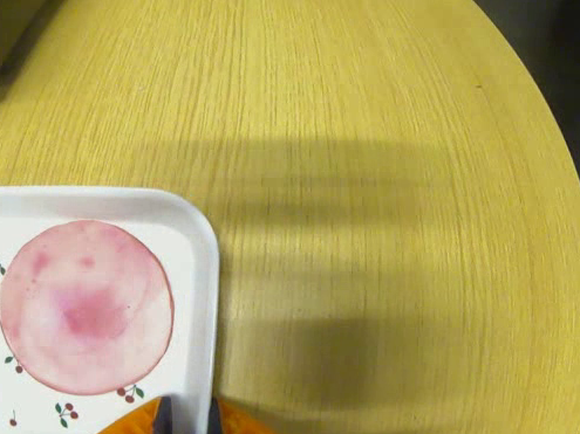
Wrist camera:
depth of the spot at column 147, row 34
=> Estimated at 224 mm.
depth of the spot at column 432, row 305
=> Estimated at 170 mm.
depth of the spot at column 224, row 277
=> Estimated at 163 mm.
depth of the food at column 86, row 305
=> Estimated at 146 mm.
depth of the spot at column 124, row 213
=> Estimated at 163 mm.
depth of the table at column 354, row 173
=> Estimated at 192 mm.
